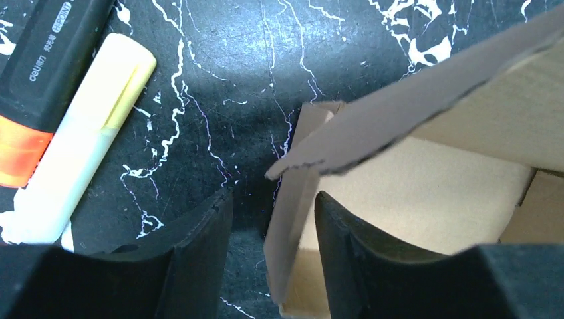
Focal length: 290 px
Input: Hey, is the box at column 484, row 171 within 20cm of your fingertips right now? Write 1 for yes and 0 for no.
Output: 1
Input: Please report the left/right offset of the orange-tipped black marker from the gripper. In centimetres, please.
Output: 9.9cm to the left
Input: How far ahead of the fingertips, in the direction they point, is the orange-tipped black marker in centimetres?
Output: about 3.4cm
